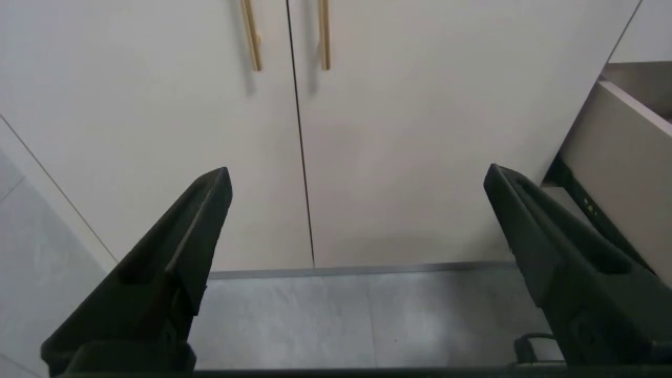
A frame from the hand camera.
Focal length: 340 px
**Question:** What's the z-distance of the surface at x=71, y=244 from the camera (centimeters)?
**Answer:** 62.5 cm

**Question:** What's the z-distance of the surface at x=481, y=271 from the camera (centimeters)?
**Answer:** 88.2 cm

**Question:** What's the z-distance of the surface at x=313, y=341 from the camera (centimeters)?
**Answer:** 77.4 cm

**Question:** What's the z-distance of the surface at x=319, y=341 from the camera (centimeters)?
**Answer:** 77.4 cm

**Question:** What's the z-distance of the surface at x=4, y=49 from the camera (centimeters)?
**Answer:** 38.9 cm

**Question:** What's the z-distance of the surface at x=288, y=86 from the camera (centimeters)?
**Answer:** 44.6 cm

